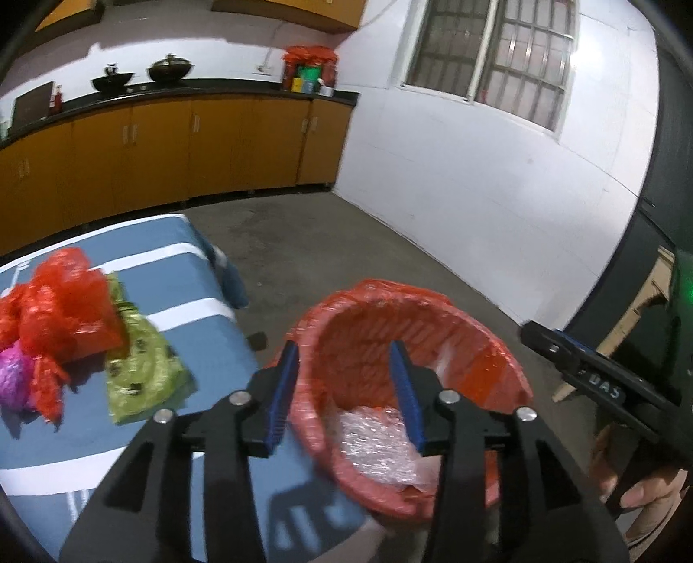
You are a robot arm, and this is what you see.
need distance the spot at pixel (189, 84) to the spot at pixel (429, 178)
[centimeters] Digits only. 183.4
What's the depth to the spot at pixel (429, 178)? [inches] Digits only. 57.2
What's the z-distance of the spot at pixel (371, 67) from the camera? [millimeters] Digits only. 1472
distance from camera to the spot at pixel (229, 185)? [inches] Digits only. 61.0
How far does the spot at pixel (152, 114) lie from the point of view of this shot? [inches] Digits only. 36.7
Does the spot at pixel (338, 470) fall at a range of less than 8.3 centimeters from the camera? no
